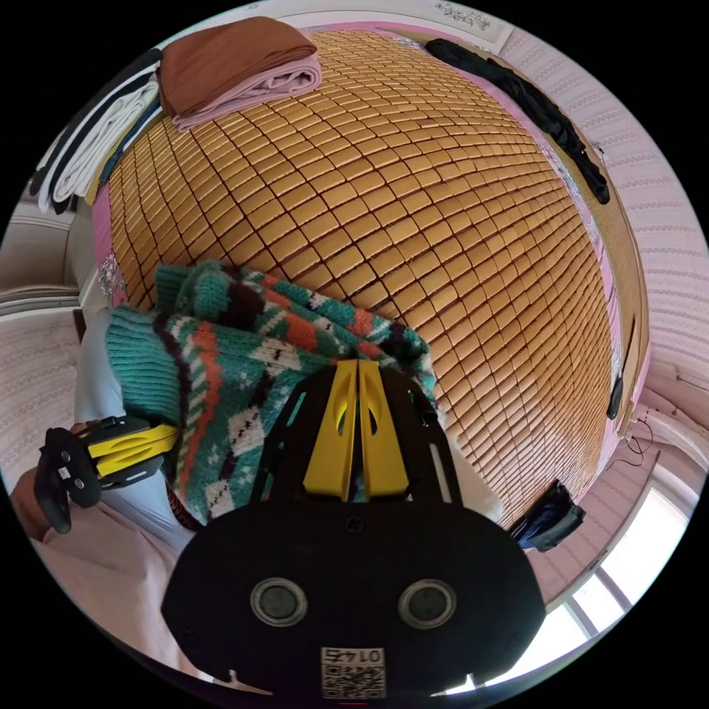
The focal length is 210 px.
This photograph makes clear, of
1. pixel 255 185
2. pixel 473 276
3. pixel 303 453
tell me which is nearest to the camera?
pixel 303 453

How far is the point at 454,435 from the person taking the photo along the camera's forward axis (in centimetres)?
25.5

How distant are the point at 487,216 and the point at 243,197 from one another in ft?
0.995

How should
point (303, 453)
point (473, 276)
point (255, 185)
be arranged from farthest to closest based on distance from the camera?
point (473, 276), point (255, 185), point (303, 453)

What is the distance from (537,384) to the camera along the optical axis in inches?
10.23

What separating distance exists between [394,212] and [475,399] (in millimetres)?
255

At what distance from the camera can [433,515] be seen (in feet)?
0.145

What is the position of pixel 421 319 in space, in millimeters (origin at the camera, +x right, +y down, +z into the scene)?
(75, -47, 220)

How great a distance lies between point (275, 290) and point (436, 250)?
0.590 feet

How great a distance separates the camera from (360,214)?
189 mm

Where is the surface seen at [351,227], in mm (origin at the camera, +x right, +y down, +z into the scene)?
(-2, -141, 191)

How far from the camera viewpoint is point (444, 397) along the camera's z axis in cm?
24.5

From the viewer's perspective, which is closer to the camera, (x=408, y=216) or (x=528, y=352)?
(x=408, y=216)

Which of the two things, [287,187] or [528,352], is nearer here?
[287,187]

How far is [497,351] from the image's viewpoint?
241mm

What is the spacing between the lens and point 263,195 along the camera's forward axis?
169mm

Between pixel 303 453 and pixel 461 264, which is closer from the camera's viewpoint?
pixel 303 453

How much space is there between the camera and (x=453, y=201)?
19.5cm

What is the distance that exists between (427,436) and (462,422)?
0.225 m

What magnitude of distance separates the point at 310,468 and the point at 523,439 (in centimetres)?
39.5

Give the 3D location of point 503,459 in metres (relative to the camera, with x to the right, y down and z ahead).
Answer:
(0.258, 0.169, 0.279)

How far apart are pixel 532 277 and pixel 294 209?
0.333m

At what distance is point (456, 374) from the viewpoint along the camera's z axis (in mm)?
241
